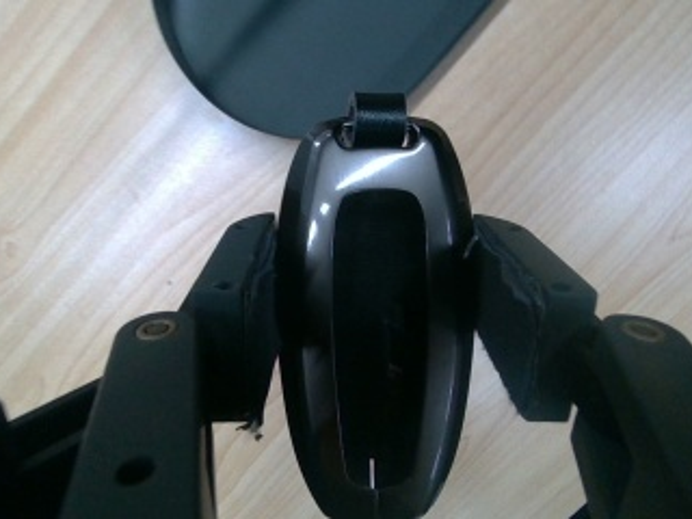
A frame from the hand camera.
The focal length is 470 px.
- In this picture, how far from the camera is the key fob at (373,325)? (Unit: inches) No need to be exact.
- Estimated at 4 in.
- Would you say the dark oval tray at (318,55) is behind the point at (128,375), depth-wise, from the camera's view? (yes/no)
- yes
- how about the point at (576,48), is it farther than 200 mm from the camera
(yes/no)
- yes
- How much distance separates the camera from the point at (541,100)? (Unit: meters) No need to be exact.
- It's about 0.27 m away.
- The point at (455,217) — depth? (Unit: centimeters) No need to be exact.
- The camera is 10 cm from the point at (455,217).
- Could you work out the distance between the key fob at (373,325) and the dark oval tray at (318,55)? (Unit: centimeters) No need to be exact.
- Close to 21 cm.
